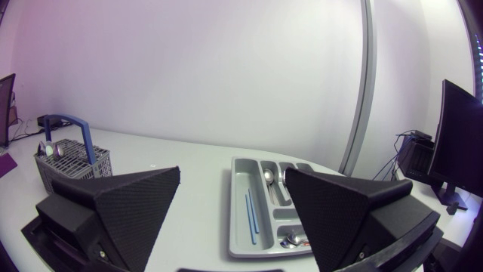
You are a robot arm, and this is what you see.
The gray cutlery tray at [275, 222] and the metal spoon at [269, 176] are 236 mm apart.
